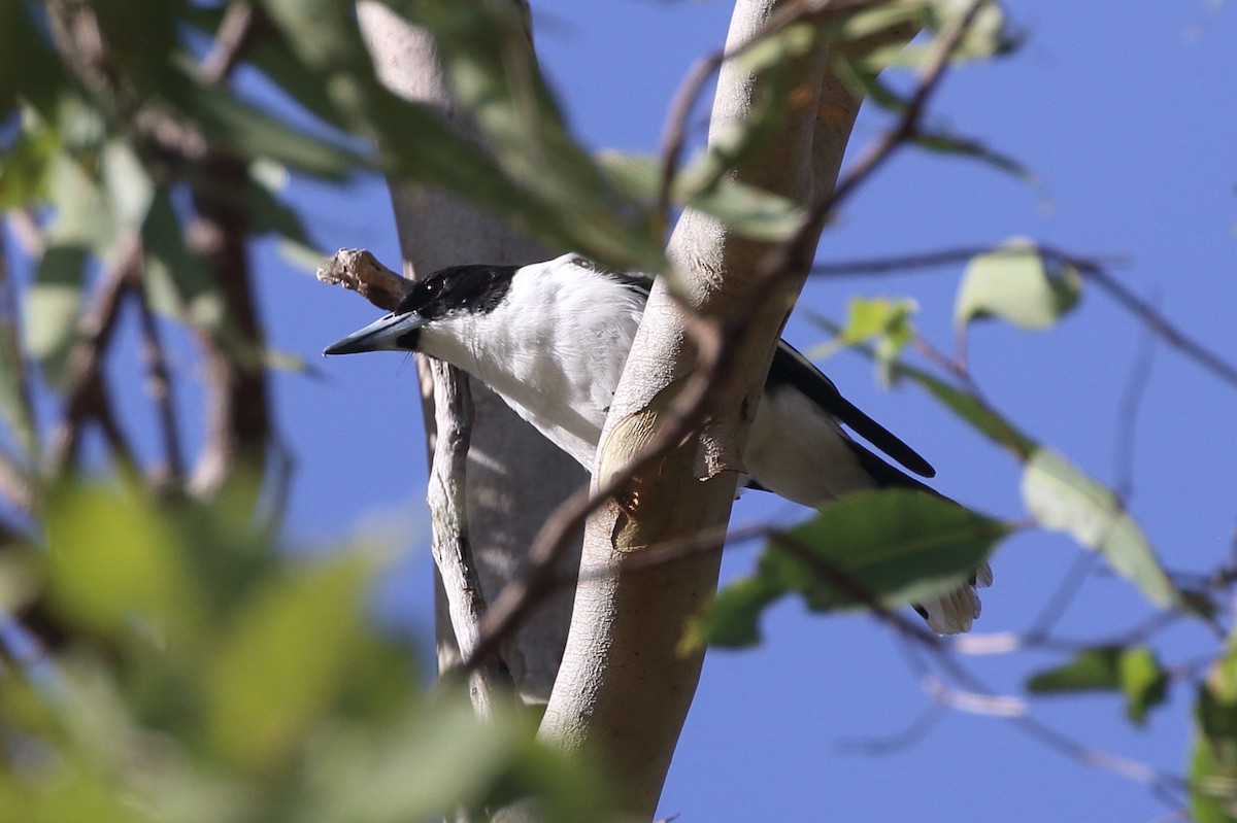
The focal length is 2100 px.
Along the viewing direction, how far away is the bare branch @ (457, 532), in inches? About 37.9 in from the camera.
